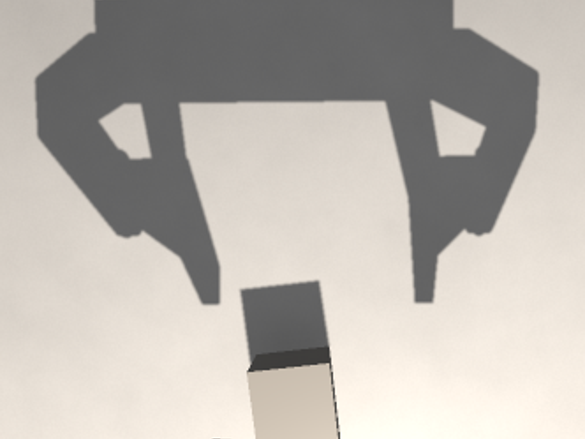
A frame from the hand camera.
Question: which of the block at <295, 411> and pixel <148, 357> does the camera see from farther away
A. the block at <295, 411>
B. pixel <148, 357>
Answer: B

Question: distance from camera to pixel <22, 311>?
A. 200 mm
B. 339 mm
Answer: A

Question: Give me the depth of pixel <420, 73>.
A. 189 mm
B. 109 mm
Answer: A

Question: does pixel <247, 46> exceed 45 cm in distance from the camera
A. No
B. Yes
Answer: A

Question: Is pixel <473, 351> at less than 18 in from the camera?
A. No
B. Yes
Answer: B

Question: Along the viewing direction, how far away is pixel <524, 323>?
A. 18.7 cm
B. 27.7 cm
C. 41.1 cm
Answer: A

